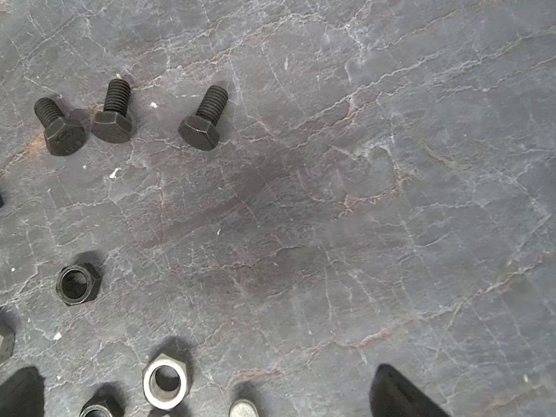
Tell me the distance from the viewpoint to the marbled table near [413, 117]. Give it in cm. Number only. 21.9
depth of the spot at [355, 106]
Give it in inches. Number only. 8.5
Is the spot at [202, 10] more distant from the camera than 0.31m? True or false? false
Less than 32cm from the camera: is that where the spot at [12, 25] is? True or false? true
